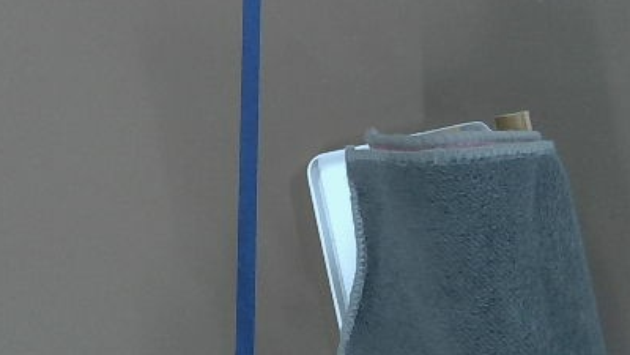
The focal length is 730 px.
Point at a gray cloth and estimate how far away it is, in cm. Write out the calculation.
Pixel: (473, 327)
Edge pixels: (352, 295), (592, 295)
Span in pixels = 592 − 352 = 240 px
Real span ≈ 9.6 cm
Distance from the camera = focal length × real span ÷ span in pixels = 730 × 9.6 ÷ 240 = 29.2 cm
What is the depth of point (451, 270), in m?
0.269
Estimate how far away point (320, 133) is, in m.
0.399
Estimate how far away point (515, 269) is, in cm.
26.7
